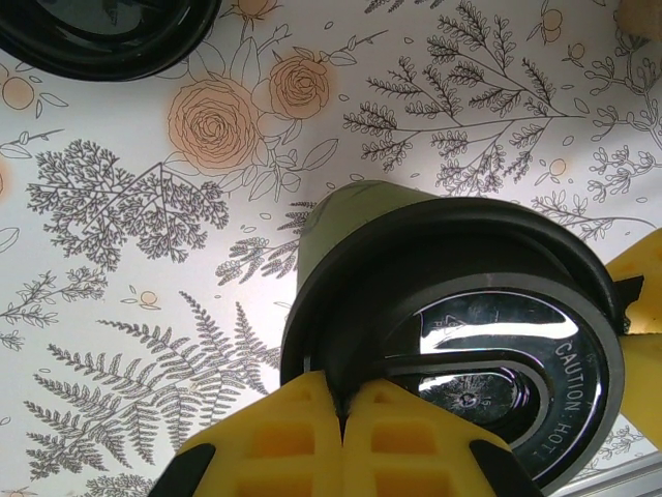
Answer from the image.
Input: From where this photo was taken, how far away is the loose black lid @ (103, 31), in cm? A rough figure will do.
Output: 15
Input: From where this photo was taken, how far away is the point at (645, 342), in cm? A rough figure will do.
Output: 10
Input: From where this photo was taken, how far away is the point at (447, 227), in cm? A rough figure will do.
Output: 9
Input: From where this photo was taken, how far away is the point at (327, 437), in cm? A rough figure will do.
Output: 7
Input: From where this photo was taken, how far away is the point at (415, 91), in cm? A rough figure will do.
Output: 19
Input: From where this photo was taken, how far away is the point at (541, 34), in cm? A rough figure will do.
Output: 19
